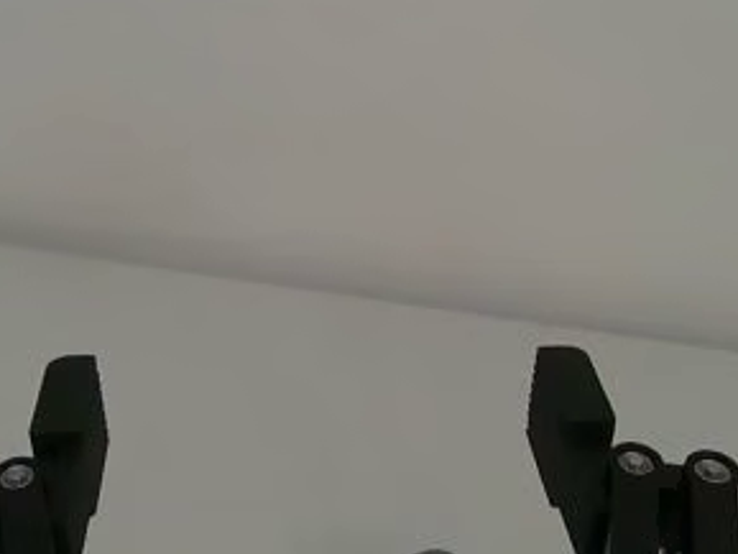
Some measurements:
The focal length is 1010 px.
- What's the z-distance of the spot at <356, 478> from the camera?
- 13.2 in, roughly.
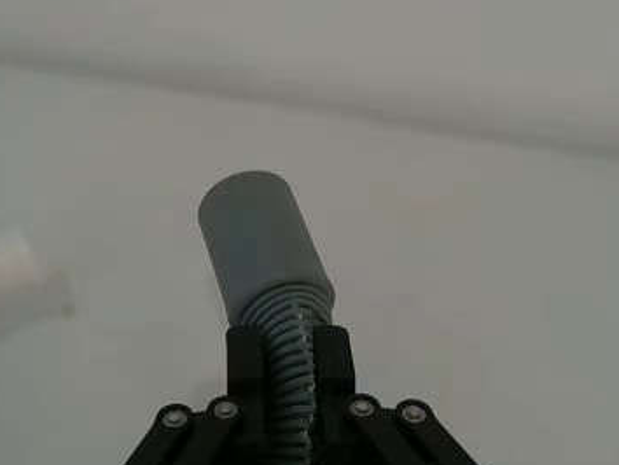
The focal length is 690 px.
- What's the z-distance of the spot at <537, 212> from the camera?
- 12.0 in, roughly.
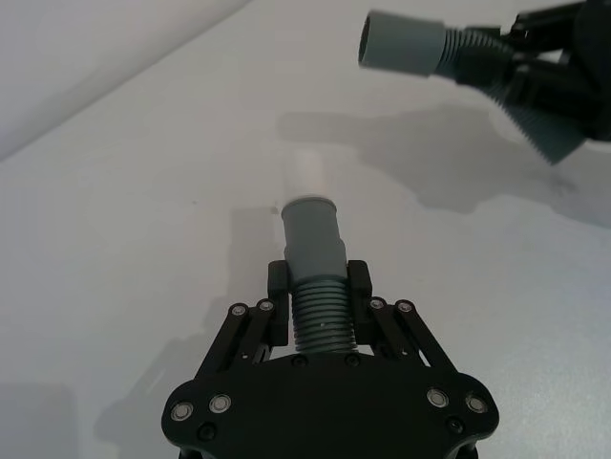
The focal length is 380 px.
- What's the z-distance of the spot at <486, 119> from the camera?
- 10.7 in, roughly.
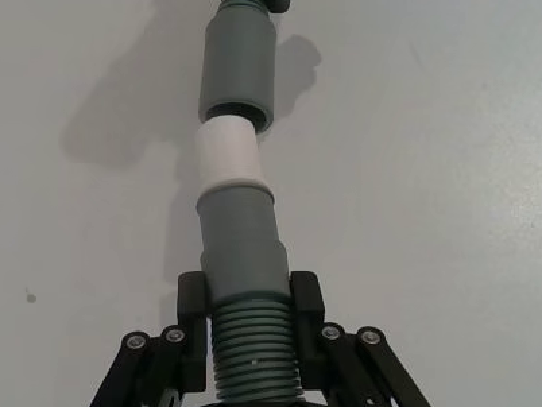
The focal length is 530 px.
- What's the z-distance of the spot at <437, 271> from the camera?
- 9.7 in, roughly.
